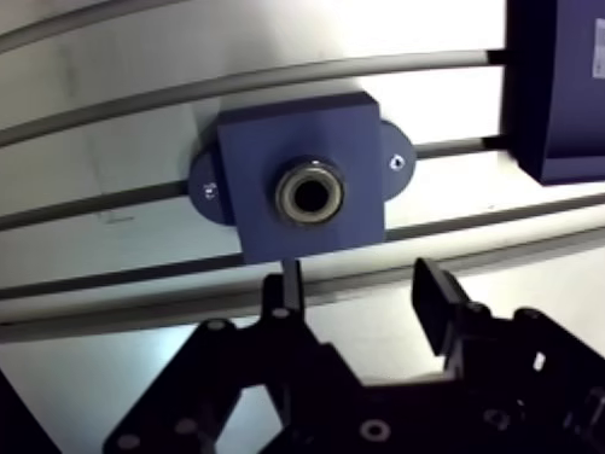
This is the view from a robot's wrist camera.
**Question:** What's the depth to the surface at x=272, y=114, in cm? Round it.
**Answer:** Somewhere near 21cm.

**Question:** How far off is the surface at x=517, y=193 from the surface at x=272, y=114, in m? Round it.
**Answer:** Straight line: 0.16m.

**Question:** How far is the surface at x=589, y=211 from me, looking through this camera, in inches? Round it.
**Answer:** The depth is 11in.

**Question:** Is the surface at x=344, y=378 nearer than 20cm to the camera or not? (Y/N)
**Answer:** Y

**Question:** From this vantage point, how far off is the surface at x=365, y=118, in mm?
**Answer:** It's roughly 207mm from the lens.

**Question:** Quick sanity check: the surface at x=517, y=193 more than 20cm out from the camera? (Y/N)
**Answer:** Y

